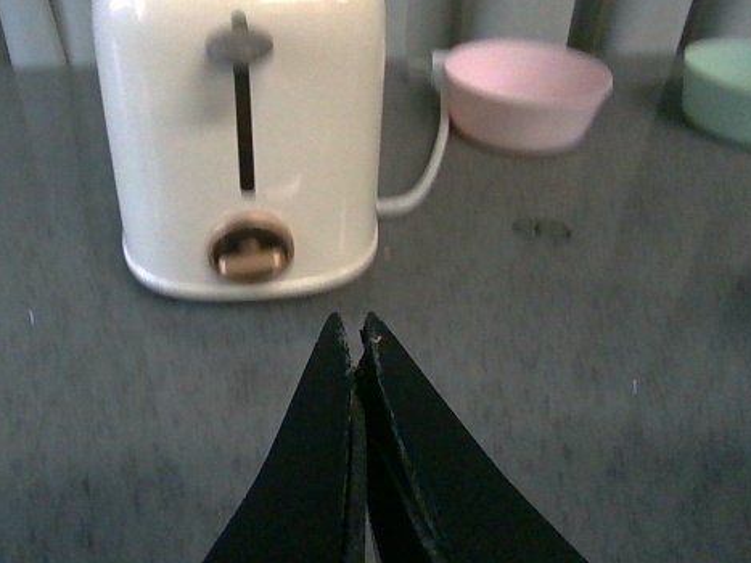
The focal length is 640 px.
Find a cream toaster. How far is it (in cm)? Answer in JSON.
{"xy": [240, 50], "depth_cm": 21.6}
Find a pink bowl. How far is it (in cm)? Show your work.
Location: (512, 105)
Opposite edges: (447, 95), (607, 95)
Apparent size = 607 - 447 = 160 px
Actual size ≈ 10.4 cm
Depth = focal length * actual size / apparent size = 640 * 10.4 / 160 = 41.6 cm
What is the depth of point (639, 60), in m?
0.613
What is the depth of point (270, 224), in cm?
27.6
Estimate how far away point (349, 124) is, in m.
0.267
